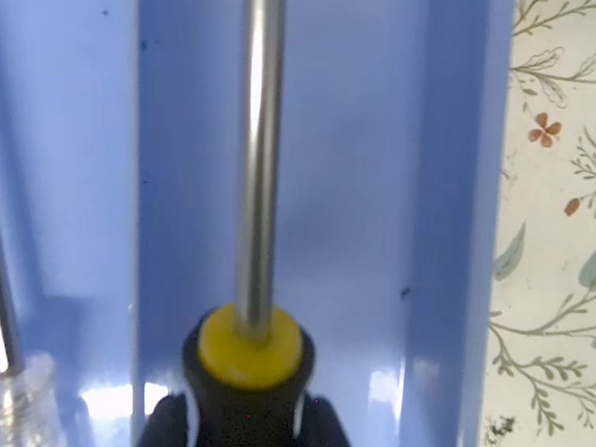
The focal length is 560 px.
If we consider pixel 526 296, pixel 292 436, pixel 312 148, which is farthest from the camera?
pixel 526 296

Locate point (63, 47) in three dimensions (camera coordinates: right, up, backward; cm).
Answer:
(-4.3, 3.0, -9.6)

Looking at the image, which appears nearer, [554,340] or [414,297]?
[414,297]

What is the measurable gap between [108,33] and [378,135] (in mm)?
56

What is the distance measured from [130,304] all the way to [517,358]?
0.214 metres

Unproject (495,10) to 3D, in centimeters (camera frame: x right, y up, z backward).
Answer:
(3.3, 3.4, -9.2)

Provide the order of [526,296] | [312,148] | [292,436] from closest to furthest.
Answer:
[292,436]
[312,148]
[526,296]

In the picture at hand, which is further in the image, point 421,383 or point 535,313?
point 535,313

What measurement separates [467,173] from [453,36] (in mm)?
24

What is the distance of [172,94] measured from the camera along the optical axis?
0.339 ft

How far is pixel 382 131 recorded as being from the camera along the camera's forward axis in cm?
11.3

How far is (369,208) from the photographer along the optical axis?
11.7 cm

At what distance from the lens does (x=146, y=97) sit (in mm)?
103

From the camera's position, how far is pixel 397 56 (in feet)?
0.360

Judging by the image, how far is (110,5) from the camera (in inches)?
3.77

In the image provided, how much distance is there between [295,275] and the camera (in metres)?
0.117

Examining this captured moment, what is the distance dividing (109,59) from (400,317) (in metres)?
0.078

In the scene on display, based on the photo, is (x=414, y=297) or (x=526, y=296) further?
(x=526, y=296)

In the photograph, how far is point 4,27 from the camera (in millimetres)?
92

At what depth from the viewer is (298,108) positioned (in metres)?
0.107

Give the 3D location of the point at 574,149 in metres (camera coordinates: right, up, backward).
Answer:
(0.119, 0.032, -0.253)

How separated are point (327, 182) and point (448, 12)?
0.038m

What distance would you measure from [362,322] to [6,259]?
0.072 meters
